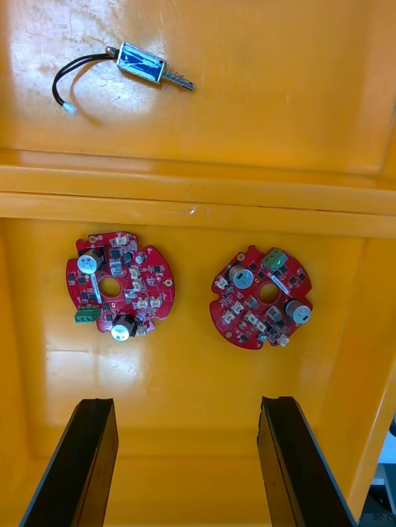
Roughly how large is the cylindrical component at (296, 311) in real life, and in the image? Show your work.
True span ≈ 2.1 cm
Opposite edges: (286, 305), (308, 319)
Span in the image = √((308 − 286)² + (319 − 305)²) = 26 px
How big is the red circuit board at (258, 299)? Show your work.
True span ≈ 9.0 cm
Opposite edges: (228, 339), (291, 256)
Span in the image = √((291 − 228)² + (339 − 256)²) = 104 px
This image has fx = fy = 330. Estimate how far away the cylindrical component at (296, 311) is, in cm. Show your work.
Distance from the camera = focal length × true span ÷ span in the image = 330 × 2.1 ÷ 26 = 26.7 cm
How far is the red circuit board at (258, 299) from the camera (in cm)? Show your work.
Distance from the camera = focal length × true span ÷ span in the image = 330 × 9.0 ÷ 104 = 28.6 cm
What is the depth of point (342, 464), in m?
0.296
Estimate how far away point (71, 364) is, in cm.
30.0
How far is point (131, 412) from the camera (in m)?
0.321
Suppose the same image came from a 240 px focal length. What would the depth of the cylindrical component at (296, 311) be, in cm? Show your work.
Distance from the camera = focal length × true span ÷ span in the image = 240 × 2.1 ÷ 26 = 19.4 cm
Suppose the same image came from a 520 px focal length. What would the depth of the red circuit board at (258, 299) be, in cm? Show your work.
Distance from the camera = focal length × true span ÷ span in the image = 520 × 9.0 ÷ 104 = 45.0 cm
